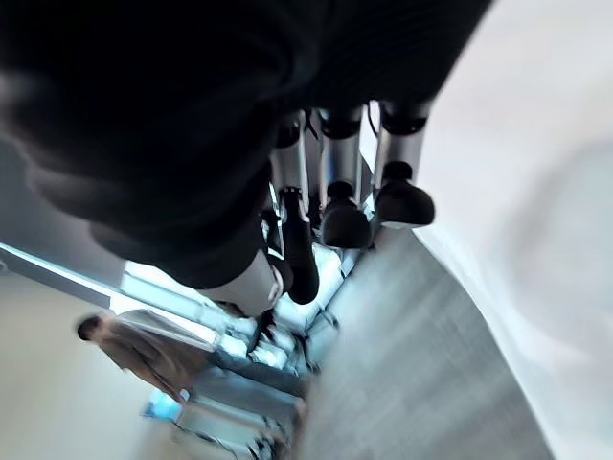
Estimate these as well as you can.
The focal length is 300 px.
Operator: Depth reading at the point at (469,391)?
[A] 1008 mm [B] 1798 mm
Robot: [A] 1008 mm
Operator: Guess how far the point at (420,430) is from the lens.
[A] 271 mm [B] 1131 mm [C] 553 mm
Robot: [B] 1131 mm
Operator: depth from camera for the point at (149,204)
[A] 65 mm [B] 36 mm [C] 19 mm
Robot: [A] 65 mm
